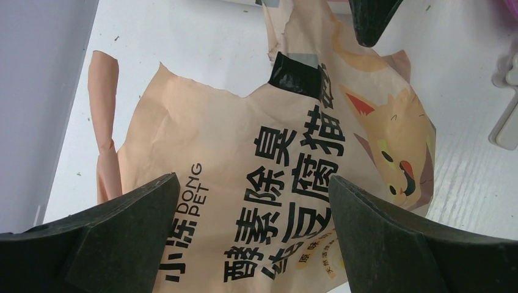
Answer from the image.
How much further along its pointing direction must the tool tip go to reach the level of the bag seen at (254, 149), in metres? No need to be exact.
0.01 metres.

